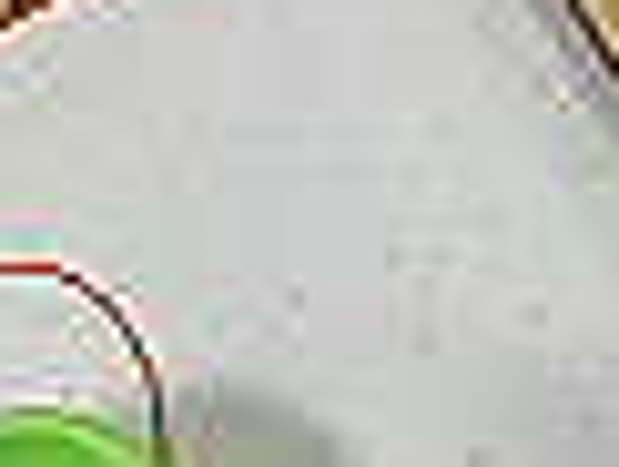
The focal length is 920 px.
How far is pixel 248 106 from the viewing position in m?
0.27

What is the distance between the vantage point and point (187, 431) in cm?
25.4

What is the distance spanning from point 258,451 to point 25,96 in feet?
0.48

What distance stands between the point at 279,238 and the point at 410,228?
0.118 feet

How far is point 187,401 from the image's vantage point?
256 millimetres

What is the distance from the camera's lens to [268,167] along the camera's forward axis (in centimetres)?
26.5

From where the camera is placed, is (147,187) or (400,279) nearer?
(400,279)

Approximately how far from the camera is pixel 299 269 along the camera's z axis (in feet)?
0.83

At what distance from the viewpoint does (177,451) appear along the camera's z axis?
253mm

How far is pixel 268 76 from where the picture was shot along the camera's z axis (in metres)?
0.27

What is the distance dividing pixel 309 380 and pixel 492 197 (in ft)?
0.21

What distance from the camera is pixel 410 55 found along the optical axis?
0.848 ft

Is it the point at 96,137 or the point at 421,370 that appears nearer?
the point at 421,370

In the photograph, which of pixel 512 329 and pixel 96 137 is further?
pixel 96 137

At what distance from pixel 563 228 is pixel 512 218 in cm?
1.1

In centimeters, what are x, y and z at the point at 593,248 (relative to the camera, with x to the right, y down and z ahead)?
(6.3, 0.3, 23.0)

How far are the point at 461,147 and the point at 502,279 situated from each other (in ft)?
0.12

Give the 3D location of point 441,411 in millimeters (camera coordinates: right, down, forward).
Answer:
(30, 42, 232)

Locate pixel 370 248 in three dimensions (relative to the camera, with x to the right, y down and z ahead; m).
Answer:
(0.015, 0.004, 0.249)

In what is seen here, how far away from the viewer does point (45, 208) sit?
290mm

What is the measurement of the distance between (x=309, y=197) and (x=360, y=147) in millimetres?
19
